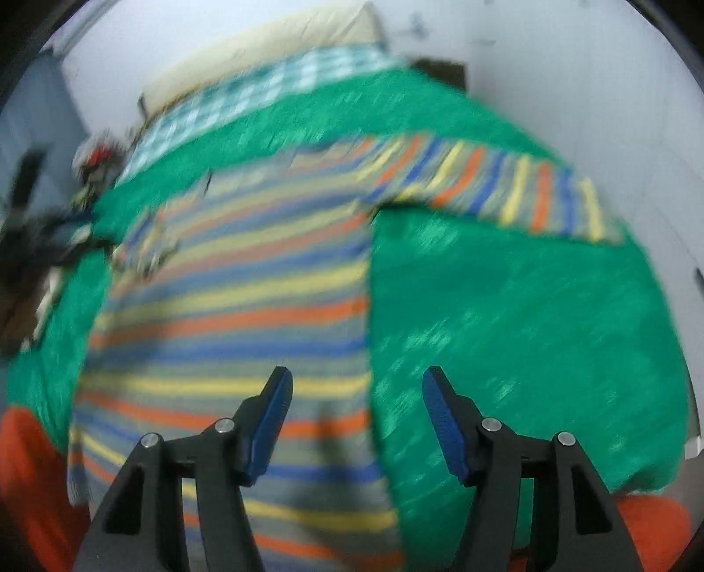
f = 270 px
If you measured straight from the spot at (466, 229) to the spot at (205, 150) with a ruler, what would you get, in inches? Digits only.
28.5

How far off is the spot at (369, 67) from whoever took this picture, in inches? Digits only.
35.3

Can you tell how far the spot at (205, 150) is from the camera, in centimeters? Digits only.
58.5

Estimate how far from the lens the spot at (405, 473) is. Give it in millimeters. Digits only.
116

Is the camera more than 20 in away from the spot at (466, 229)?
no

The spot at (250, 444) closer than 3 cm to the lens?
no

